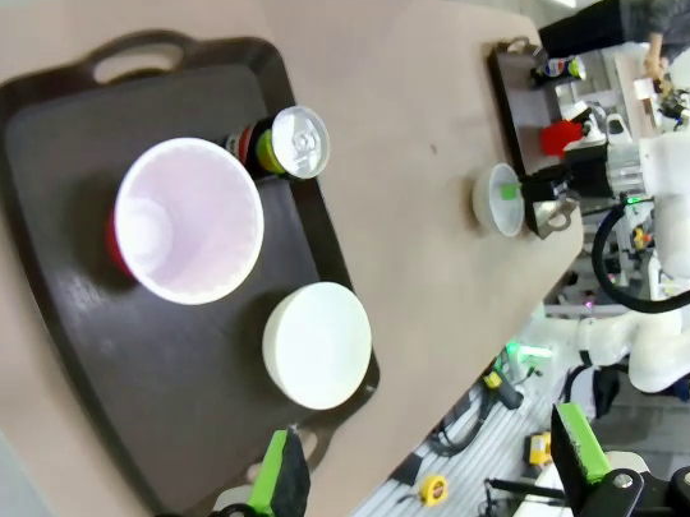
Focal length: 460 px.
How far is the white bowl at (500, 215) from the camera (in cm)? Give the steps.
True size ≈ 10.7 cm
Opposite edges: (489, 168), (505, 235)
Size in pixels = √((505 − 489)² + (235 − 168)²) = 69 px
Distance from the camera = focal length × true size / size in pixels = 460 × 10.7 / 69 = 71.3 cm
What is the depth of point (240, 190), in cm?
28.5
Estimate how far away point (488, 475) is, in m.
0.998
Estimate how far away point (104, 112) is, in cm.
29.8
